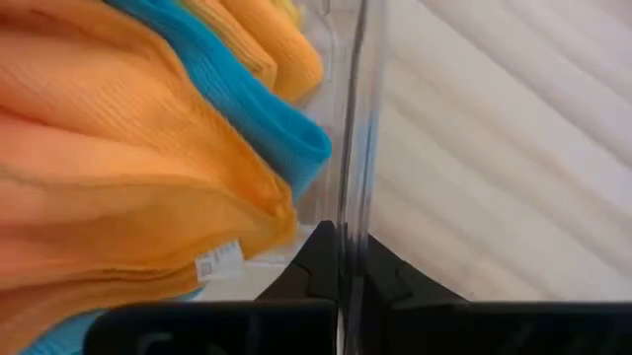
(1) Along the viewing direction, how far away is the bin at pixel (x=352, y=138)? Tell me briefly.
Solution: 7.3 inches, roughly.
(2) nearer the camera? point (x=155, y=151) or point (x=476, y=213)
Tell me briefly.
Solution: Point (x=155, y=151), it seems.
(3) Say whether point (x=47, y=166) sits closer to the lens than point (x=392, y=177) does. Reply YES or NO.
Solution: YES
(4) what is distance of point (x=291, y=169) to the camera
Tell me briefly.
Solution: Maybe 5.0 inches.
(5) depth from camera for point (x=596, y=67)
Answer in a sentence.
Solution: It's roughly 7.3 inches from the lens.
